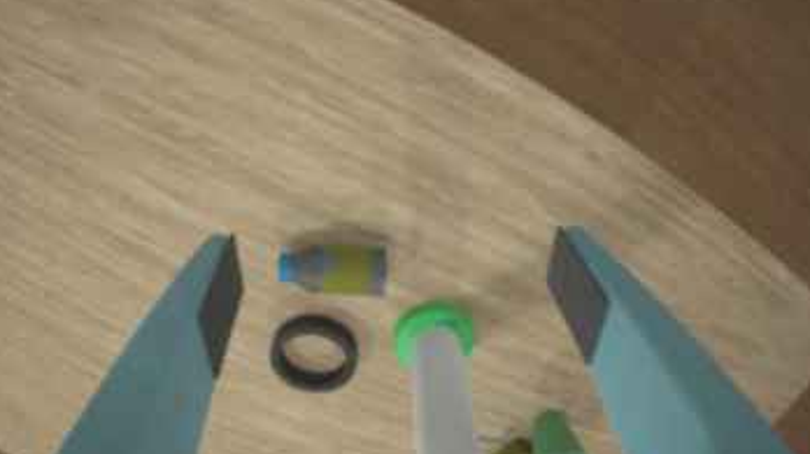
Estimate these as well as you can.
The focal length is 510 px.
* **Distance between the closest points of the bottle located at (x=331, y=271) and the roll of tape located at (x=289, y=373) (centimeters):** 4.9 cm
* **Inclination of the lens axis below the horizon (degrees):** 64°
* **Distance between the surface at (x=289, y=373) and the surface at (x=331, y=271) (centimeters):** 16.8 cm
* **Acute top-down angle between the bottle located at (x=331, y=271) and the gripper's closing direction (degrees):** 3°
